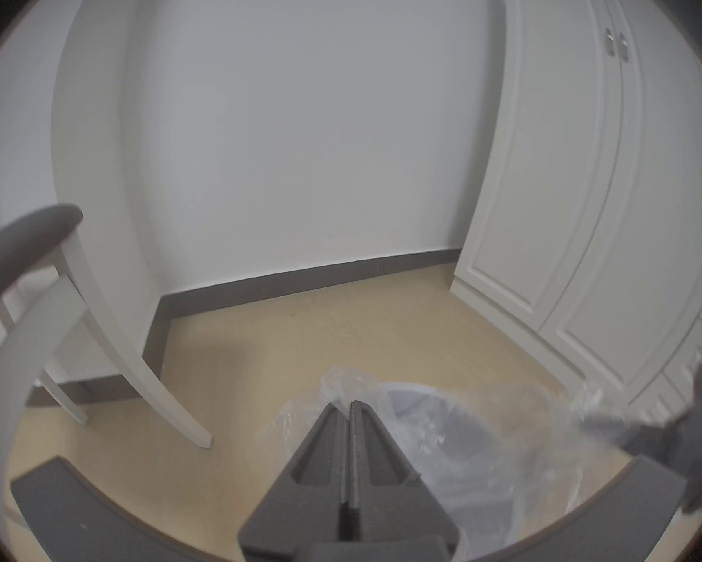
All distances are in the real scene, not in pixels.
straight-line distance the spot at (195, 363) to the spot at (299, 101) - 740 mm
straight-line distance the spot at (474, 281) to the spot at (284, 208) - 726 mm
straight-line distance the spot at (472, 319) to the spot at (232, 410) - 817 mm
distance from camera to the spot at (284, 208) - 594 mm
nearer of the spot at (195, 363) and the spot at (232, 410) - the spot at (232, 410)
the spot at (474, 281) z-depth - 755 mm
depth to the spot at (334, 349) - 555 mm
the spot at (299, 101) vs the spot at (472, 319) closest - the spot at (299, 101)
